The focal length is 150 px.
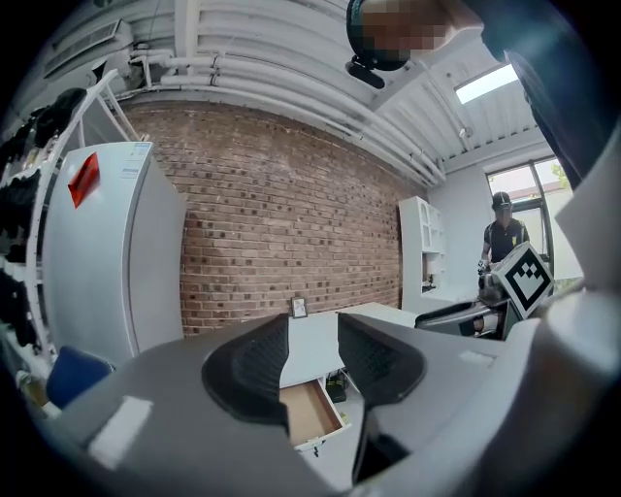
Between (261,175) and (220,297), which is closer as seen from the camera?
(220,297)

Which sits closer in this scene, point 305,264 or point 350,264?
point 305,264

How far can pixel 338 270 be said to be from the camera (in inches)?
49.15

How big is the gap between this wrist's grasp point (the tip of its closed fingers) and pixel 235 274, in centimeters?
94.2

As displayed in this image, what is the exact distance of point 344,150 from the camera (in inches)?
56.89

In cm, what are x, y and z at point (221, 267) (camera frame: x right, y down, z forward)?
(-59.3, 15.2, 84.4)

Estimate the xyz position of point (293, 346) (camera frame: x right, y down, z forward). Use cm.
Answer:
(-10.3, 50.2, 63.1)

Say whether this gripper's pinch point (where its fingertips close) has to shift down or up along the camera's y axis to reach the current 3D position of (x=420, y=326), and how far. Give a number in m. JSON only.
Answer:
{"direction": "down", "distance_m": 0.051}

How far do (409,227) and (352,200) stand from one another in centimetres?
80.4

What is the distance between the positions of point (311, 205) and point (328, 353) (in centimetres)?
102.5

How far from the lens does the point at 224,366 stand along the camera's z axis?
4.2 centimetres

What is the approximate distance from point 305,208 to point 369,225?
28.76 inches

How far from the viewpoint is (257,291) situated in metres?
0.93

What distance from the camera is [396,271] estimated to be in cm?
165.1

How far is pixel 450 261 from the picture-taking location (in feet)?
6.29

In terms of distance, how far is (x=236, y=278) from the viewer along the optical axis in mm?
879

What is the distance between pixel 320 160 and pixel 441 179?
227.6cm

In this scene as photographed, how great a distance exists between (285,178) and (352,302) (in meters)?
1.24

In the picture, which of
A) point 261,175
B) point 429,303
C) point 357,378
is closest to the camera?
point 357,378

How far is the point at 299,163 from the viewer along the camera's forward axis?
46.07 inches

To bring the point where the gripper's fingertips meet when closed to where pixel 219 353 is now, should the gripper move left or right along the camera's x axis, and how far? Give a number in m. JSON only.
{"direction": "left", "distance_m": 0.048}

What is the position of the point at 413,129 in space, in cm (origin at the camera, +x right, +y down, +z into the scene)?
(139.3, -160.5, 151.1)

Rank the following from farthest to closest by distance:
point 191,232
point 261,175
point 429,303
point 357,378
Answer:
point 429,303, point 261,175, point 191,232, point 357,378

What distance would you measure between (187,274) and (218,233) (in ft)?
1.08

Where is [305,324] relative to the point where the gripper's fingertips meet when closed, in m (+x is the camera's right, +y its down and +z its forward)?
(-0.068, 0.474, 0.774)

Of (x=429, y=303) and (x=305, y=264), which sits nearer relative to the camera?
(x=305, y=264)

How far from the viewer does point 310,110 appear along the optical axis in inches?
42.13
